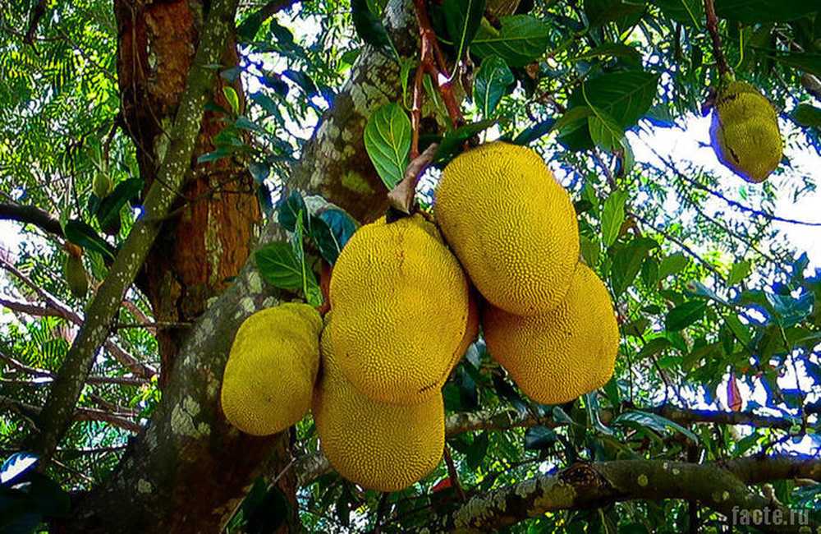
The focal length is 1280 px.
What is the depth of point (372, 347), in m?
2.061
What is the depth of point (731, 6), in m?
2.353
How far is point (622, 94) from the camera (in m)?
2.675
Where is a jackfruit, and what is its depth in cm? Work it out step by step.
Pixel: (398, 310)
Opposite edges: (398, 220), (398, 402)
Apparent size = 402 − 220 = 182 px
Actual size ≈ 30.0 cm
Depth = focal length × actual size / apparent size = 1280 × 30.0 / 182 = 211.0 cm
